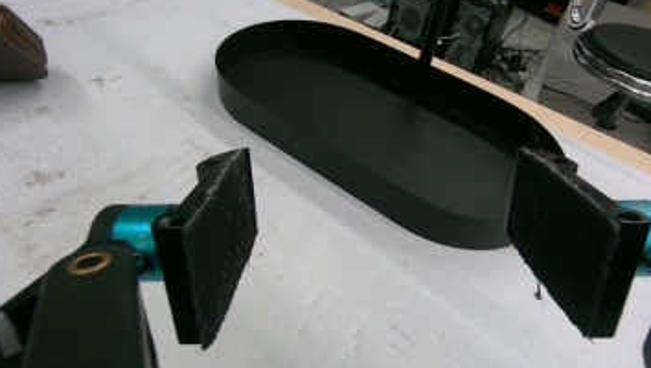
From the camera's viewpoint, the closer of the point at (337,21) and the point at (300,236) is the point at (300,236).
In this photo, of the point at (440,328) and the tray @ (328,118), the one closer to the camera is the point at (440,328).
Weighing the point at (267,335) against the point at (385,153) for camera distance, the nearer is the point at (267,335).
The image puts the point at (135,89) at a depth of 33.6 cm.
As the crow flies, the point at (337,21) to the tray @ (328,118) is 22.9 cm.
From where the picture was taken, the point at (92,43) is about 38.3 cm away.
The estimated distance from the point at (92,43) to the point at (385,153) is 29.1 cm.
